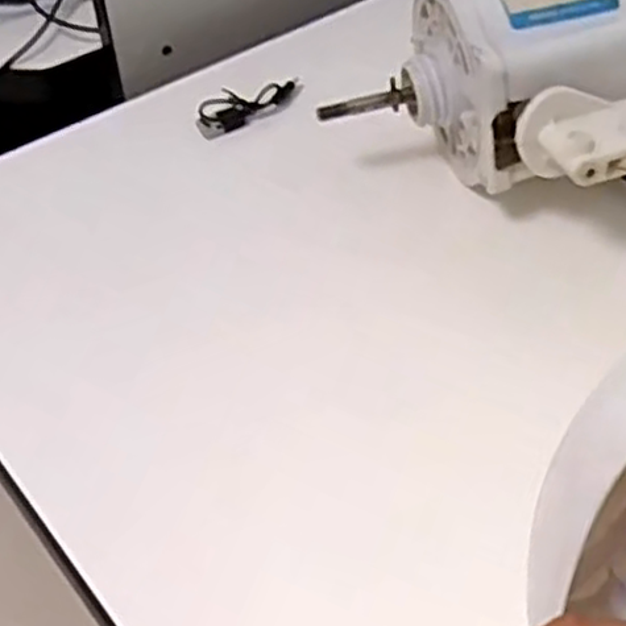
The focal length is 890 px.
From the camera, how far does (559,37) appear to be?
1.312 ft

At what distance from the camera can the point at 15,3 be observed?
61.7 centimetres

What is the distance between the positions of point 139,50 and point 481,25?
0.273 m

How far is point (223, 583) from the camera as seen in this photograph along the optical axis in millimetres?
499

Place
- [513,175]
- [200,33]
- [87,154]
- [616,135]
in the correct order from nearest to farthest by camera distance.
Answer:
[616,135] < [513,175] < [87,154] < [200,33]

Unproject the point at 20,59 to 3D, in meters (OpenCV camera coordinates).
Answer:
(-0.190, -0.164, 0.574)

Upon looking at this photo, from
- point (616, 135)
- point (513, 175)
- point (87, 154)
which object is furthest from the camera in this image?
point (87, 154)

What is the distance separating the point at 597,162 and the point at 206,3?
341mm

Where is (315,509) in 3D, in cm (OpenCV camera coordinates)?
(0.2, 11.1, 50.3)

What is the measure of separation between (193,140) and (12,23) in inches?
8.42

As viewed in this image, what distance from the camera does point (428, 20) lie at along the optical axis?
17.52 inches

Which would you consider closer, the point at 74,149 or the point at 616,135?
the point at 616,135

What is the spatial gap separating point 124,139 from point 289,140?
93 millimetres

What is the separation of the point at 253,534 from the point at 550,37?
1.005 feet

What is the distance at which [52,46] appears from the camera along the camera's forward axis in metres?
0.594

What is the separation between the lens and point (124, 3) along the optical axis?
561mm

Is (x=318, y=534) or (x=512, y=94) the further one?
(x=318, y=534)

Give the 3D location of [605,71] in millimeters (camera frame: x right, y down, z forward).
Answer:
(133, -110, 401)

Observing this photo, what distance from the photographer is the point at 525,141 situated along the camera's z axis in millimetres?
398

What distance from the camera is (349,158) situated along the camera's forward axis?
19.60 inches

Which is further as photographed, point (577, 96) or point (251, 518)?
point (251, 518)

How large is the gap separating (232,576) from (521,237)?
245mm

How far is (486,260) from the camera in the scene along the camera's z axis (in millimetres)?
470
